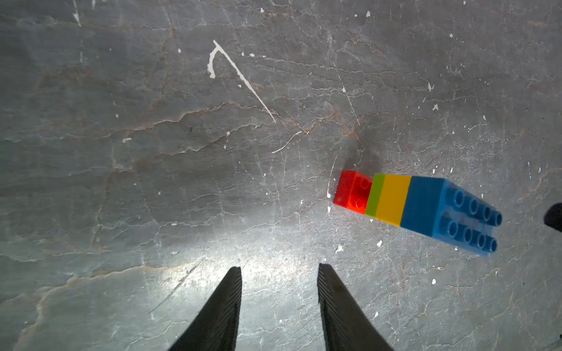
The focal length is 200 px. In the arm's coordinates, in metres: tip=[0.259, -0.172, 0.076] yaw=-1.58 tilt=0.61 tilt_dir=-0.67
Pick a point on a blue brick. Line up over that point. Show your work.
Blue brick: at (463, 224)
Going straight down, the gripper lands at: (247, 237)
Error right in the image ≈ 0.120 m
Error up in the image ≈ 0.016 m
Image right, in the arm's axes = (cos(yaw), sin(yaw)) = (cos(-1.58), sin(-1.58)) = (-0.009, -1.000)
Image up, in the arm's axes = (-sin(yaw), cos(yaw)) = (1.000, -0.009)
Move = error right × image right + error up × image up = 0.120 × (-0.009, -1.000) + 0.016 × (1.000, -0.009) = (0.015, -0.120) m
Target = tip + move = (0.259, -0.172) + (0.015, -0.120) = (0.274, -0.292) m
Distance to move = √(0.015² + (-0.120)²) = 0.121 m
Lined up to begin with (within 0.02 m)? 0.121 ≥ 0.02, so no
